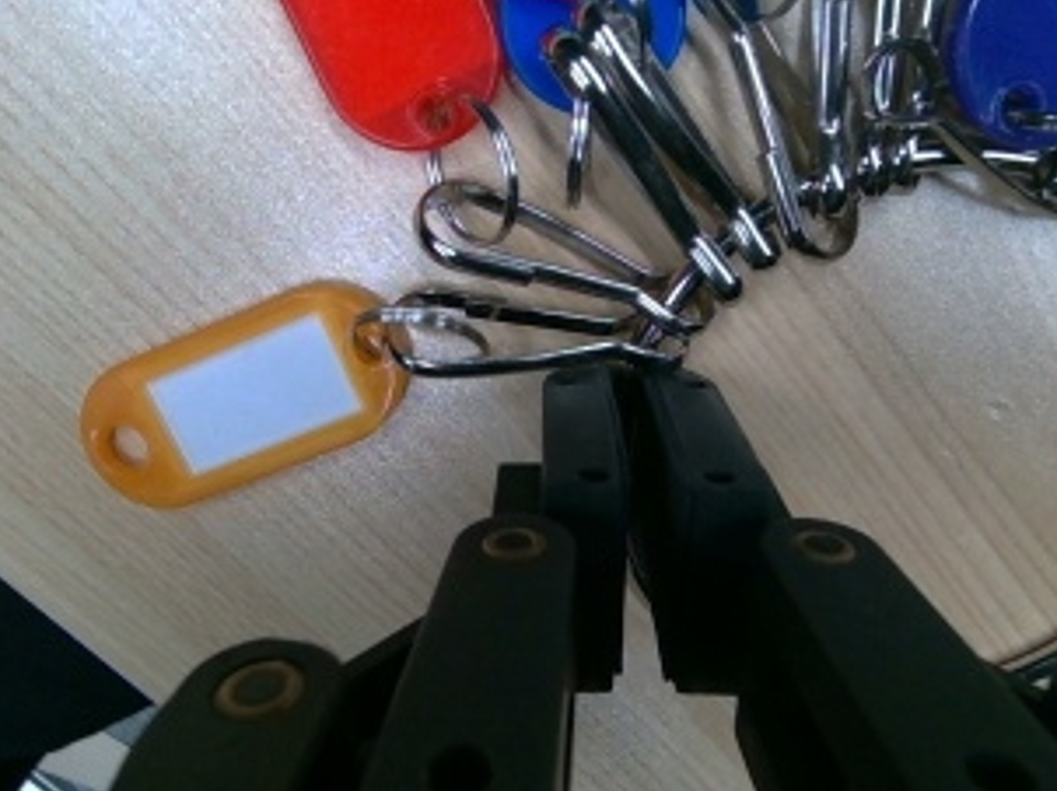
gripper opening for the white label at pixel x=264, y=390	14 mm
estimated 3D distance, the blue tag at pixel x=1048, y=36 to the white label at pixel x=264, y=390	101 mm
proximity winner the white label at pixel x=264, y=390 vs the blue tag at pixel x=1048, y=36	The blue tag
